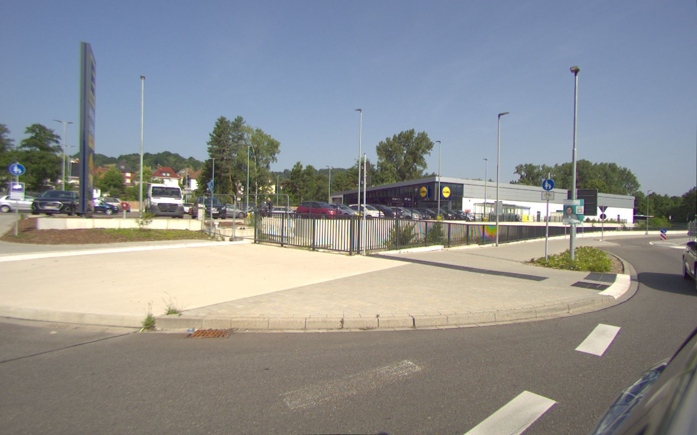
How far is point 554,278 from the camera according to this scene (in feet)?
27.8

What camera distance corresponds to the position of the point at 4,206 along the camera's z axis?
29416mm

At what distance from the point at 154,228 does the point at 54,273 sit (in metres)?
10.2

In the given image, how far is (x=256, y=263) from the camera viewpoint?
9.62 metres

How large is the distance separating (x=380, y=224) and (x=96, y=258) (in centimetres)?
2060

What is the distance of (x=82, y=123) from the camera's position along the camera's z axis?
16762mm

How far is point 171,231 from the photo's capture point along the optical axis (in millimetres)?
17282

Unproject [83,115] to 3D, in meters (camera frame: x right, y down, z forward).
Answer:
(-12.11, -4.36, 16.74)

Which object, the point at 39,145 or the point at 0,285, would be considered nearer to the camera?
the point at 0,285

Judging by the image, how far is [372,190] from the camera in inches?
2927

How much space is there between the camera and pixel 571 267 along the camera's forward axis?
36.8 ft

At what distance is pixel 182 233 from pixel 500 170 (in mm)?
18435

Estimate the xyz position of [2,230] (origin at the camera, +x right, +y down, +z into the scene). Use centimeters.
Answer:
(-1420, 69, 1500)

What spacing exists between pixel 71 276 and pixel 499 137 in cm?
2196

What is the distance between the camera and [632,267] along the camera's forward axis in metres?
11.3

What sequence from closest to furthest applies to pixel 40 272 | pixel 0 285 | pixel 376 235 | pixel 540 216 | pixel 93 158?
pixel 0 285 < pixel 40 272 < pixel 93 158 < pixel 376 235 < pixel 540 216

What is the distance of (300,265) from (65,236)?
35.6ft

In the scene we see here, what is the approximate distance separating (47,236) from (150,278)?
9.78 metres

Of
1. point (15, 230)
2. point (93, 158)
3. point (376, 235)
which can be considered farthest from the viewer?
point (376, 235)

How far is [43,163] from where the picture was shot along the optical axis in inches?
2926

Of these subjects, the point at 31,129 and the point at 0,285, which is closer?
the point at 0,285

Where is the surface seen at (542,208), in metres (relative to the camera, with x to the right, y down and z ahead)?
(40.34, -1.00, 73.11)

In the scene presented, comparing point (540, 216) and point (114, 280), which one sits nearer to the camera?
point (114, 280)
